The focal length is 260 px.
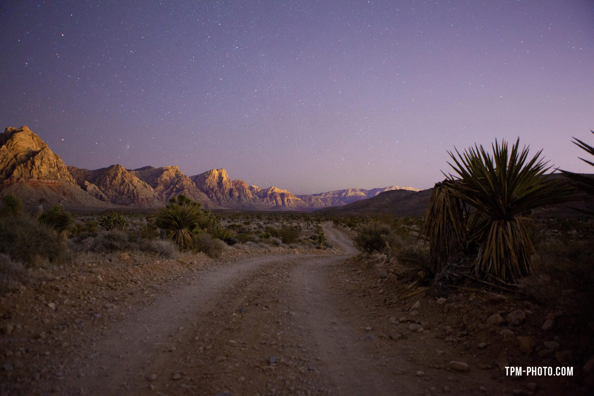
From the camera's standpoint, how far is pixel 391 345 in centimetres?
420

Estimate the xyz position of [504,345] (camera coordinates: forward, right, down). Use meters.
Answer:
(3.54, 2.78, 1.98)

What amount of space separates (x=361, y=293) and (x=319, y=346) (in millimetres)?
3255

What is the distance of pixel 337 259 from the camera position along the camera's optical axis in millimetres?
14367

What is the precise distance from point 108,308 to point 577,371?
23.5ft

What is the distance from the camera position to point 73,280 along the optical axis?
595cm

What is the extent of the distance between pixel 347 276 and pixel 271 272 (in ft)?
9.01

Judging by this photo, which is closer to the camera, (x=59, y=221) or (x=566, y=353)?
(x=566, y=353)

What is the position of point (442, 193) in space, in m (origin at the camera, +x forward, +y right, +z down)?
(5.89, 3.25, -0.10)

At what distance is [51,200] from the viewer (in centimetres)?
7531

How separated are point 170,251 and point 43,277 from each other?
493cm

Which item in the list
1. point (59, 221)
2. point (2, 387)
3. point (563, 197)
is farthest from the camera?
point (59, 221)

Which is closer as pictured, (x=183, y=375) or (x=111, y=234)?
(x=183, y=375)

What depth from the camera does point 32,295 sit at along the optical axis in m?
4.86

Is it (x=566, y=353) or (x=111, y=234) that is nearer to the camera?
(x=566, y=353)

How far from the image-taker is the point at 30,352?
348cm

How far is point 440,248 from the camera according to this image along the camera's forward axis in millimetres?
5906

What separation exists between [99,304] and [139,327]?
146 centimetres

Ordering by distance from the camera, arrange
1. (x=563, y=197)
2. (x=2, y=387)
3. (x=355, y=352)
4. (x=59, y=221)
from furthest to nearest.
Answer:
1. (x=59, y=221)
2. (x=563, y=197)
3. (x=355, y=352)
4. (x=2, y=387)

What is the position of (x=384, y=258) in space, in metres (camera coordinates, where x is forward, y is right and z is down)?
(9.95, 3.31, 2.29)

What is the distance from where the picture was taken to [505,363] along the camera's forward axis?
3232 millimetres

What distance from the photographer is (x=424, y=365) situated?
354 centimetres

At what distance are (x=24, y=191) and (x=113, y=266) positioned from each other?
93.1m
